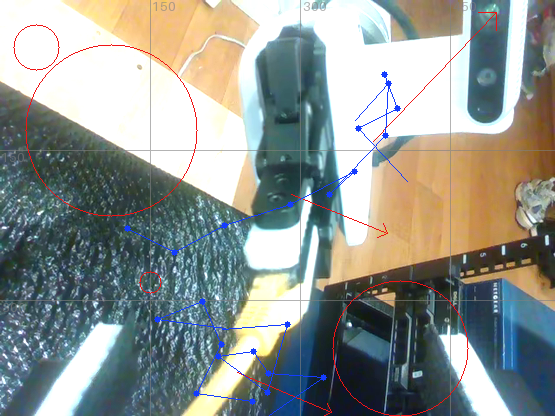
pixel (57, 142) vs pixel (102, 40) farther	pixel (102, 40)
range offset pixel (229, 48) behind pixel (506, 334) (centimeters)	122.9
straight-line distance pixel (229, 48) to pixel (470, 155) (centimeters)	131.2
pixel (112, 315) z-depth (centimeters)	49.7
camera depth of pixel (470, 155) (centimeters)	247.0
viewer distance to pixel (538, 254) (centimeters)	50.4
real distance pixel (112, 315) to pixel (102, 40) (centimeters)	35.0
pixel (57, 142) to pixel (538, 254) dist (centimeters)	46.4
